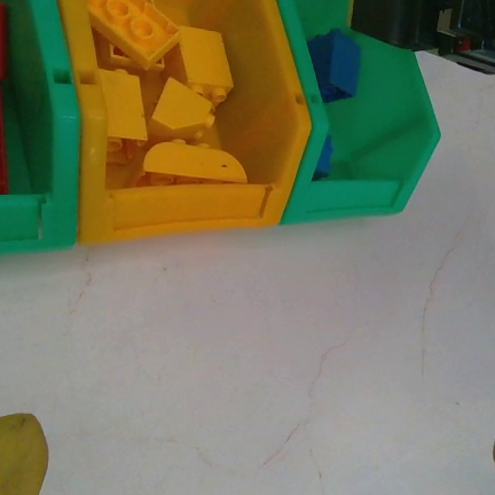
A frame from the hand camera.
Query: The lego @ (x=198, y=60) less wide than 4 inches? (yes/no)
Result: Yes
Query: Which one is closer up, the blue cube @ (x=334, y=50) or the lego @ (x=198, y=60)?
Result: The lego
